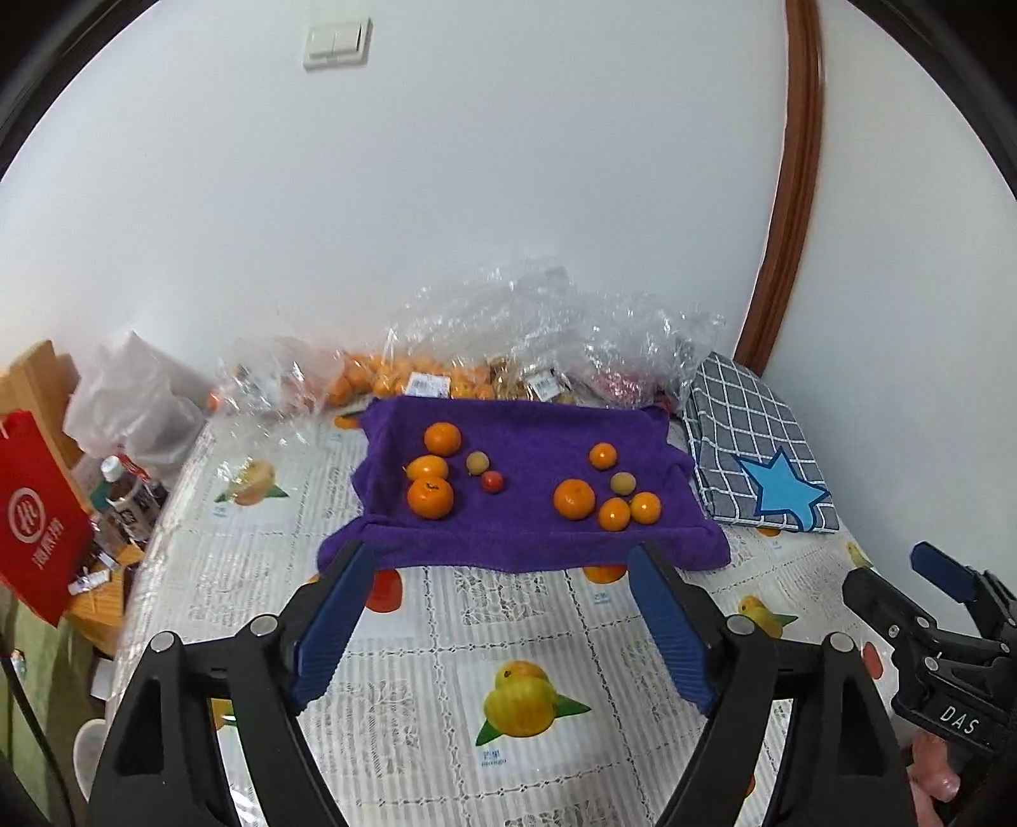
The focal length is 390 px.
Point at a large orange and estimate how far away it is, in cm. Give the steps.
Pixel: (573, 495)
Edge pixels: (553, 499), (595, 499)
Apparent span = 595 - 553 = 42 px
Physical span ≈ 4.1 cm
Depth = focal length * physical span / apparent span = 390 * 4.1 / 42 = 38.1 cm
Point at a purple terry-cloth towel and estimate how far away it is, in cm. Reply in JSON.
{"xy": [538, 443], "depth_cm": 47.7}
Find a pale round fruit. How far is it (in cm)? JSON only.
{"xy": [623, 483], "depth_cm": 40.9}
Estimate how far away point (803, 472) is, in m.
0.449
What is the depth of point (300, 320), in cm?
52.9
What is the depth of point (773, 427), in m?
0.509
